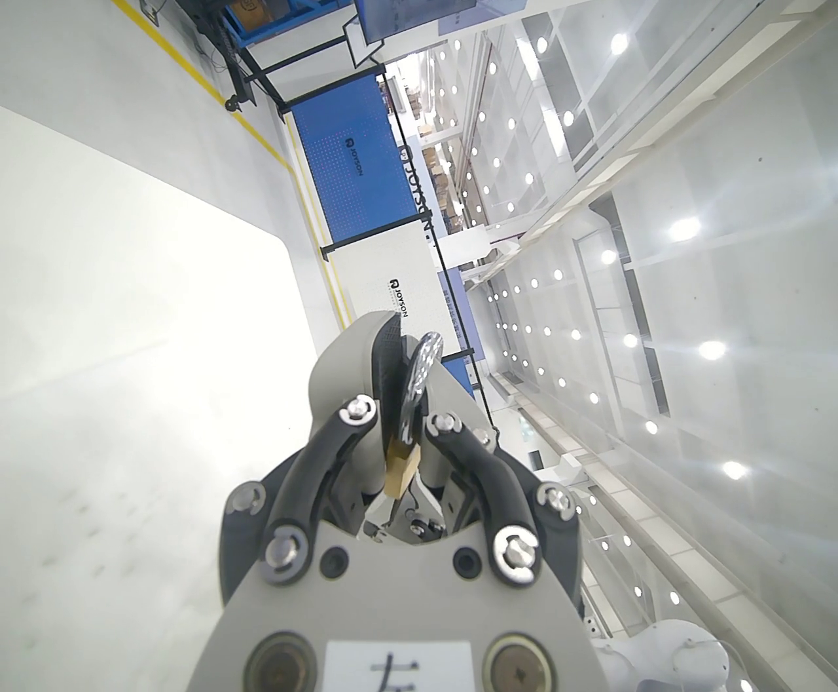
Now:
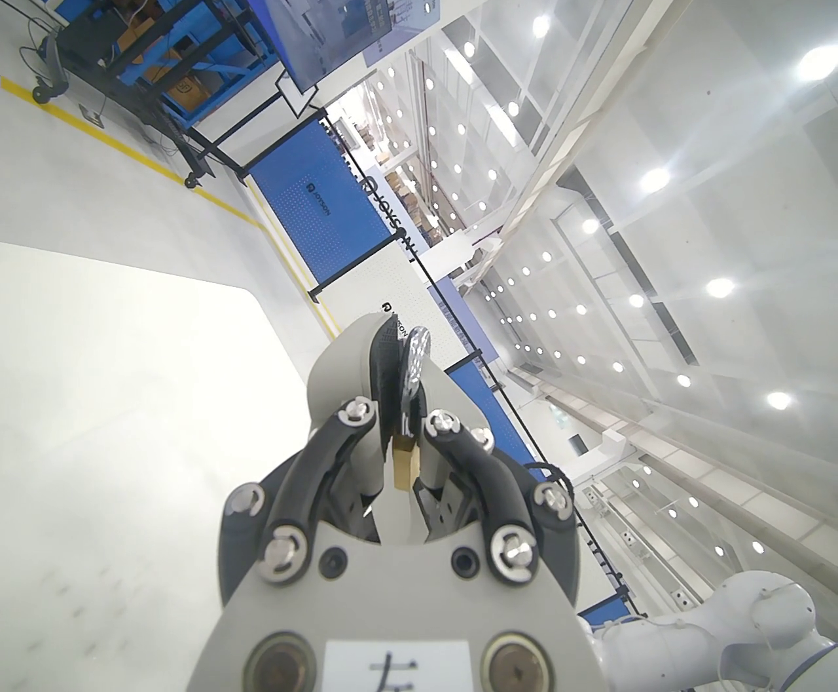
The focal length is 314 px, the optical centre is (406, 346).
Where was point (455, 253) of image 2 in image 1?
[470, 247]
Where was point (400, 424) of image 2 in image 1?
moved
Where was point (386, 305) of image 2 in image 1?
[394, 282]
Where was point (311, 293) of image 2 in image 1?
[324, 250]
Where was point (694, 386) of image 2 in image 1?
[659, 435]
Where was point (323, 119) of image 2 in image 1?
[380, 76]
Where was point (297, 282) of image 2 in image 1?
[312, 234]
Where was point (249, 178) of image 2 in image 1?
[289, 115]
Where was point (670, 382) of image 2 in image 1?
[638, 425]
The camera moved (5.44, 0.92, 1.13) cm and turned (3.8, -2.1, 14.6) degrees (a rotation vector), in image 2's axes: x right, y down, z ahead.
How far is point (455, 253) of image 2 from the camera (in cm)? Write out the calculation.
Same point in image 1: (470, 247)
Lens distortion: small
Corrected for the turn = (470, 247) rotated by (-3.8, 2.1, -14.6) degrees = (456, 255)
Shift in y = 255 − 253 = 2 px, too small to triangulate
Depth by eye ≈ 544.1 cm
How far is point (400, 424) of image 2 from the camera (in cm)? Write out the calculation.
Same point in image 1: it moved, so can't triangulate
Depth by eye ≈ 11.9 cm
